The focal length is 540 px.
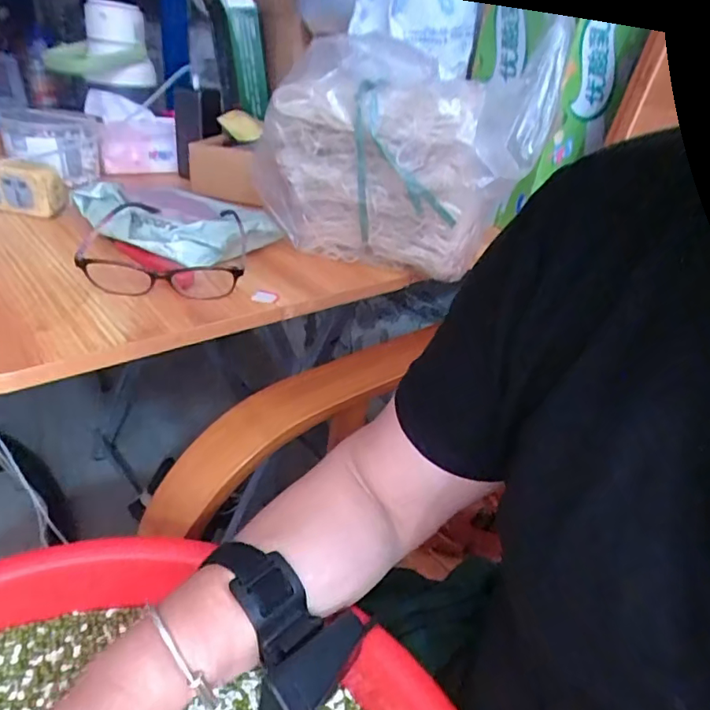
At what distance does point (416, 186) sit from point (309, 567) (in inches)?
14.61

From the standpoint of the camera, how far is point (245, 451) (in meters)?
0.511

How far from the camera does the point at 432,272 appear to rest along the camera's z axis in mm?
587

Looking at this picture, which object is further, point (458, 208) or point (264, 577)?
point (458, 208)

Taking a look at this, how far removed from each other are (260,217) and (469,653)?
1.476 ft

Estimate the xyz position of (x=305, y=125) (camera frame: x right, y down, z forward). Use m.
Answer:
(-0.050, -0.229, 0.539)

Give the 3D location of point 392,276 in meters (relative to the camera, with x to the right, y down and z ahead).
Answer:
(0.041, -0.085, 0.584)

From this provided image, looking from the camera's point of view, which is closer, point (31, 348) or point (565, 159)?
point (31, 348)

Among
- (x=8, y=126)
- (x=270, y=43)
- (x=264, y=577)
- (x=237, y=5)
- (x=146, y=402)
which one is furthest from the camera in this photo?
(x=146, y=402)

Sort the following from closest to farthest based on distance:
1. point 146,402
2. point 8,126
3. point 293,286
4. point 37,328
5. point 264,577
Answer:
point 264,577, point 37,328, point 293,286, point 8,126, point 146,402

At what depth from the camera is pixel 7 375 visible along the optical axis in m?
0.365

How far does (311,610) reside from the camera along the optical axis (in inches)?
13.19

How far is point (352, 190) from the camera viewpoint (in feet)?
1.810

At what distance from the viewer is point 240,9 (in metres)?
0.816

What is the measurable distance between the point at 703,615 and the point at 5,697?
432mm

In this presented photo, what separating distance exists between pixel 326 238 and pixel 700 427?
471mm

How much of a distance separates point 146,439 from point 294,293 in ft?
3.111

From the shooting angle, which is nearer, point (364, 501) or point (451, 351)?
point (451, 351)

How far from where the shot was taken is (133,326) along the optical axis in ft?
1.438

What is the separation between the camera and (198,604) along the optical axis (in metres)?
0.299

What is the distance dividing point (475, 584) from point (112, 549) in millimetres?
280

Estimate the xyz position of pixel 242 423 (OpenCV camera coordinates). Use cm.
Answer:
(-11.0, 6.7, 53.0)

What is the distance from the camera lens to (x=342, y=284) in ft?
1.820
